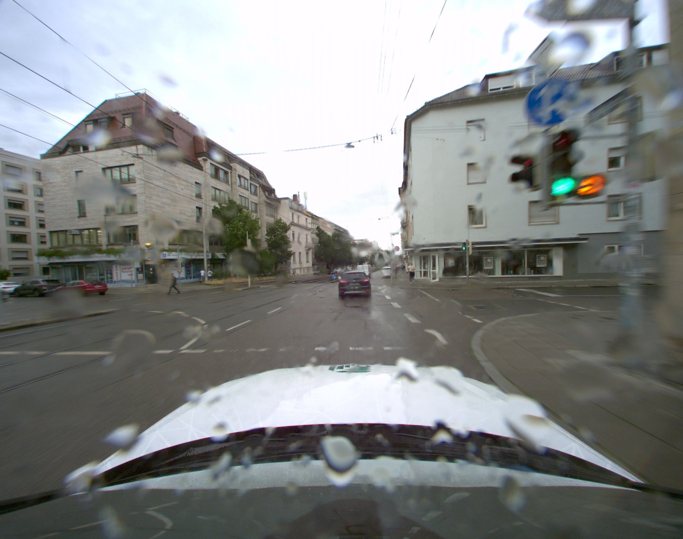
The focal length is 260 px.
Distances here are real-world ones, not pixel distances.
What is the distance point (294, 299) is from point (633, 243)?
12539 mm

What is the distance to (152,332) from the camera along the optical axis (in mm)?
6728

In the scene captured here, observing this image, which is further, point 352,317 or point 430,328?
point 352,317

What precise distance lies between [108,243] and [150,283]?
6555mm

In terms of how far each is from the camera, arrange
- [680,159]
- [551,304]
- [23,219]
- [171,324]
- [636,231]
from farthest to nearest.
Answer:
[23,219], [551,304], [171,324], [636,231], [680,159]

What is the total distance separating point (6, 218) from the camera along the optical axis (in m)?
41.1

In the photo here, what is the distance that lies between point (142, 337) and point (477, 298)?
41.6 feet

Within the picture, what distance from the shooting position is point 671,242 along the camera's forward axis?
300cm

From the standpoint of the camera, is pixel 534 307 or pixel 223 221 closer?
pixel 534 307

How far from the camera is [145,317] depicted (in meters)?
8.87

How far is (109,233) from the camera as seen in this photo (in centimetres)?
2794

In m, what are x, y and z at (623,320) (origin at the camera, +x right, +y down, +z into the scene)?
(3.77, 0.71, 3.48)

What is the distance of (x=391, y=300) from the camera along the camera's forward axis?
486 inches

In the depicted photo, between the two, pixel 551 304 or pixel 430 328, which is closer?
pixel 430 328

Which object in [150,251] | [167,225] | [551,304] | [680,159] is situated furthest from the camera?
[167,225]

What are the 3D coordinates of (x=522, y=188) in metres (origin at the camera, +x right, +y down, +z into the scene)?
(2.63, -1.18, 3.82)

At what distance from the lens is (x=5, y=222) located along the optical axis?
41.0 m

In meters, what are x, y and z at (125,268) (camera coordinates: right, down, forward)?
(-23.56, 0.02, 27.23)

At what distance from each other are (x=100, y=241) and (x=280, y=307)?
29.5 metres

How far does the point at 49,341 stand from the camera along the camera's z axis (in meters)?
5.79

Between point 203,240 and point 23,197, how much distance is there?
3737 centimetres

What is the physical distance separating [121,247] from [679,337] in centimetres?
3606

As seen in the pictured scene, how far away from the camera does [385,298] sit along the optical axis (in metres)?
13.3
